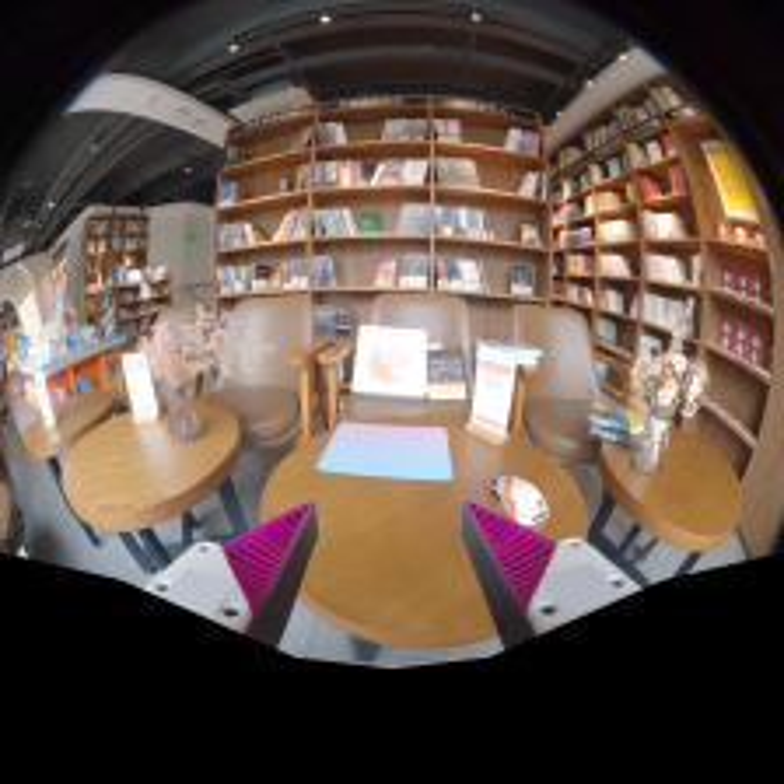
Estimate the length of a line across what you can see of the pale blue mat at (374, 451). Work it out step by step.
Real span ~ 26.0 cm
Opposite edges: (328, 448), (450, 456)
Apparent span = sqrt((450 - 328)**2 + (456 - 448)**2) = 122 px
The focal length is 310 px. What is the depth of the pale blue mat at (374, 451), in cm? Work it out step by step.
Depth = focal length * real span / apparent span = 310 * 26.0 / 122 = 66.1 cm
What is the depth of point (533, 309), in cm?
123.9
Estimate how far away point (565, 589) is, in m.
0.067
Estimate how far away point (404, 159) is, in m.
1.779
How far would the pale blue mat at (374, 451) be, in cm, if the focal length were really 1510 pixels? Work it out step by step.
Depth = focal length * real span / apparent span = 1510 * 26.0 / 122 = 321.8 cm
